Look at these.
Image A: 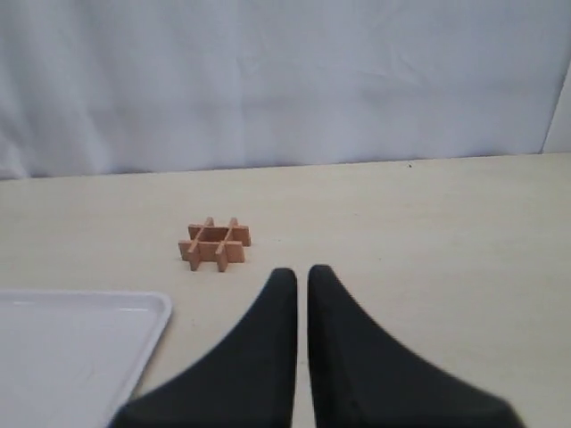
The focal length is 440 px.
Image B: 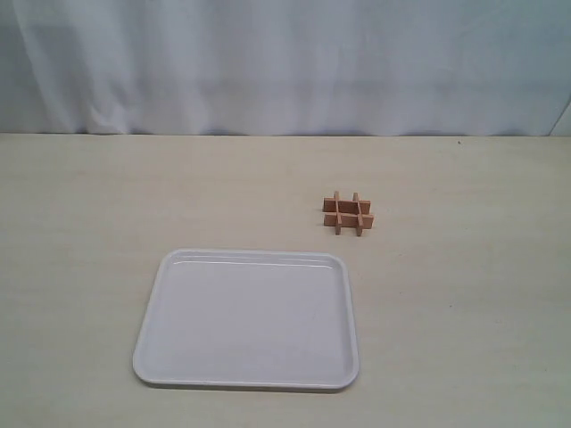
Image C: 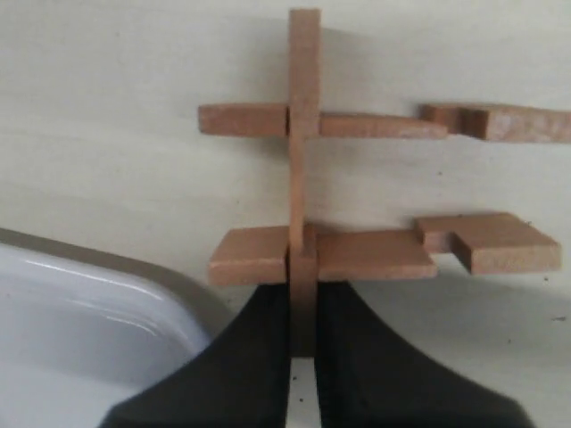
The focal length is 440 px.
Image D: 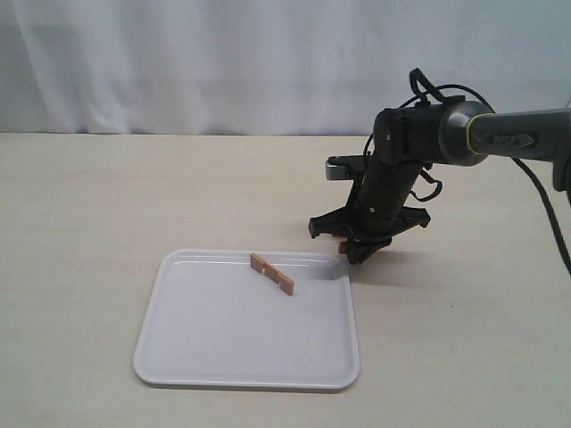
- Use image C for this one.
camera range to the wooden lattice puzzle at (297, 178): 0.094 m.
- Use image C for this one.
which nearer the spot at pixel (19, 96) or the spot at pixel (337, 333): The spot at pixel (337, 333).
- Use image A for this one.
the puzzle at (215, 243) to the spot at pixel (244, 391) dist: 0.438 m.
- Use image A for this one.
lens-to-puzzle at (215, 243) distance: 0.492 m.
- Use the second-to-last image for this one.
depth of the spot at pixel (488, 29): 0.104 m.
